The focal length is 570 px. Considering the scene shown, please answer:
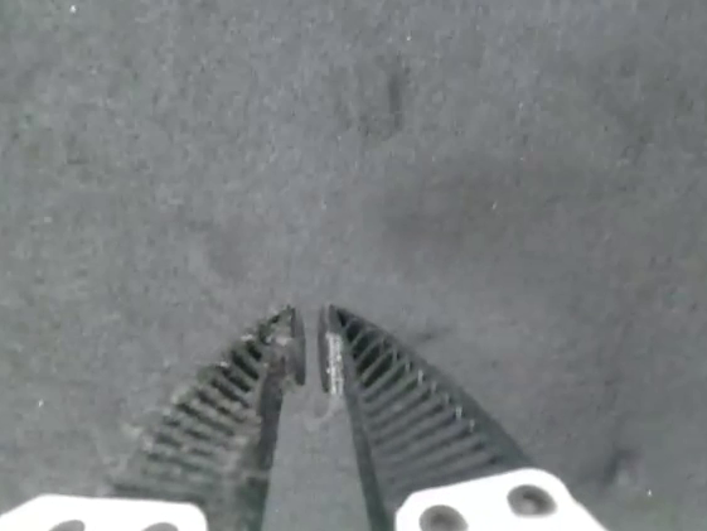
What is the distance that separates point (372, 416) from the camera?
9.6 cm

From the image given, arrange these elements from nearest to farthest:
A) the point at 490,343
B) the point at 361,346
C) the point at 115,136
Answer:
1. the point at 361,346
2. the point at 115,136
3. the point at 490,343

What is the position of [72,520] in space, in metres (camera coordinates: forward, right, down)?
(0.074, -0.036, 0.032)

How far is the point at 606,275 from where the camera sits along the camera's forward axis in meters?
0.162

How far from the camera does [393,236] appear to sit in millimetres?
154

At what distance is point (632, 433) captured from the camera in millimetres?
182

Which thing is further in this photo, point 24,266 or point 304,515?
point 304,515

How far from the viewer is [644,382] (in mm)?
176

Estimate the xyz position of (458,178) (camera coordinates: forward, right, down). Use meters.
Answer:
(0.150, 0.028, -0.023)

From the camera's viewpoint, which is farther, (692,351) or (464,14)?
(692,351)

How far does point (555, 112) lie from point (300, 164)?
6.6cm

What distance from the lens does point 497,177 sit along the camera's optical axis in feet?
0.493

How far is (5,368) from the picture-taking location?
16.1 cm

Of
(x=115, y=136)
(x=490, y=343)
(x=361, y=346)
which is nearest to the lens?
(x=361, y=346)

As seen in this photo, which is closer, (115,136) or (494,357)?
(115,136)

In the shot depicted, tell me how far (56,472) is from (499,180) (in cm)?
15.5

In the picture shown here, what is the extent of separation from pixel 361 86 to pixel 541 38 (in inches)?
1.80

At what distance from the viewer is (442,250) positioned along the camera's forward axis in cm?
15.7

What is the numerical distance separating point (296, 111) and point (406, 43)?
0.103 ft

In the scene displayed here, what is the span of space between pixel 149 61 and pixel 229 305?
66 mm

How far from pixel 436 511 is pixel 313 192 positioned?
9.1cm

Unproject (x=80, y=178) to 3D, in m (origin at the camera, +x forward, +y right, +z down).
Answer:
(0.144, -0.069, -0.022)

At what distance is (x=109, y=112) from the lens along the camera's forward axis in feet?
0.456
